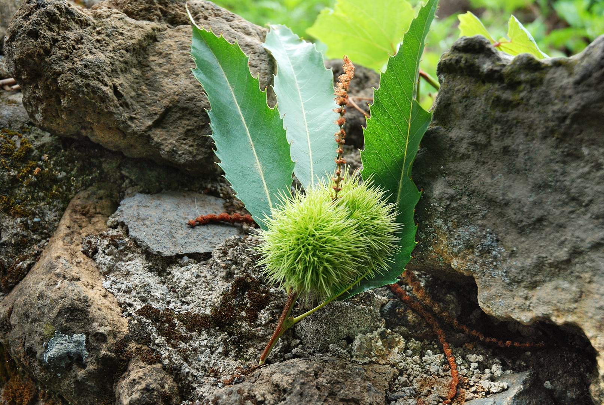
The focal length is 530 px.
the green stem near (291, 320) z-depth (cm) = 29.5
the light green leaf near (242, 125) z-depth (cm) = 32.8
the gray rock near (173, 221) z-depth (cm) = 35.4
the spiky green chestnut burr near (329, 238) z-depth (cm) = 26.8
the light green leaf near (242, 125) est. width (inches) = 1.7
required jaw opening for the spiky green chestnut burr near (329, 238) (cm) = 7.3
